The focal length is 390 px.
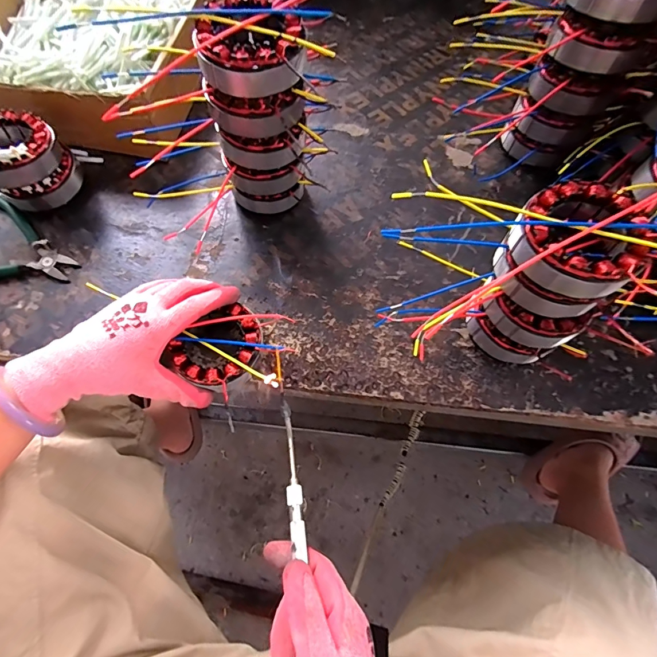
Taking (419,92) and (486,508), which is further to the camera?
(486,508)

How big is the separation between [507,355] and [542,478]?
0.44m

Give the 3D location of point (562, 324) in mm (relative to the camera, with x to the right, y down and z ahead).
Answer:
(197, -4, 337)

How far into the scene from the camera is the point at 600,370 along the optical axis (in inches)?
15.81

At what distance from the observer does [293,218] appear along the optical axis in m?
0.45

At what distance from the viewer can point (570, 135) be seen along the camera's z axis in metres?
0.45

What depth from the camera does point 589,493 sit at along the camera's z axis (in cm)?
61.8

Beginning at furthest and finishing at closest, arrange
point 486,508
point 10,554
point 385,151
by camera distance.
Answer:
1. point 486,508
2. point 385,151
3. point 10,554

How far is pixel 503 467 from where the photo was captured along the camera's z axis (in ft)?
2.89

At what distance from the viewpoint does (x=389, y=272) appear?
1.421 feet

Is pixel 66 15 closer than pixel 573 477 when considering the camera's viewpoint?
Yes

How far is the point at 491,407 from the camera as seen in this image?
0.38 m

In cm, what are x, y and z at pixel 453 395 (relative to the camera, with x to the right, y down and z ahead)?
(12.0, 6.4, 38.3)

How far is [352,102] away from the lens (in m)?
0.53

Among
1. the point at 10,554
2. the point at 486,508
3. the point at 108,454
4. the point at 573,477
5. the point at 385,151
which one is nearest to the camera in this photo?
the point at 10,554

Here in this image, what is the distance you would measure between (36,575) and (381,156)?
55.6 centimetres

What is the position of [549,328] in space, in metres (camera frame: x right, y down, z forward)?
(0.185, -0.001, 0.334)

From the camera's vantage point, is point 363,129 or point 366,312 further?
point 363,129

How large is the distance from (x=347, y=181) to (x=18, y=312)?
395mm

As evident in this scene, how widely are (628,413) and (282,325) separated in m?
0.34

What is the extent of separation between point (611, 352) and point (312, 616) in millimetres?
375

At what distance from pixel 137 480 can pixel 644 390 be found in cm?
53.8

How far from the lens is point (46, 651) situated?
30.8 cm
